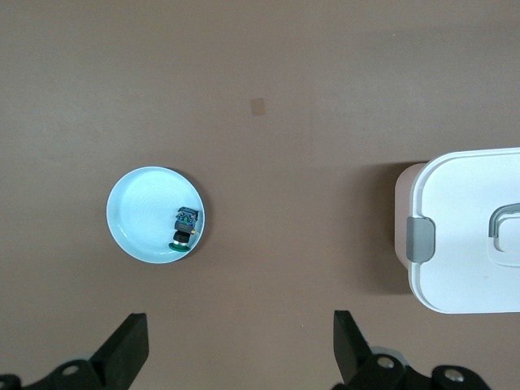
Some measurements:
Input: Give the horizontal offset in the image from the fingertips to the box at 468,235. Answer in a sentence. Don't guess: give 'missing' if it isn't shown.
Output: To line the gripper up with the box at 468,235, it needs to move 29.8 centimetres right.
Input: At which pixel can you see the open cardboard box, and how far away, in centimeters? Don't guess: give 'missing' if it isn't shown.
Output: missing
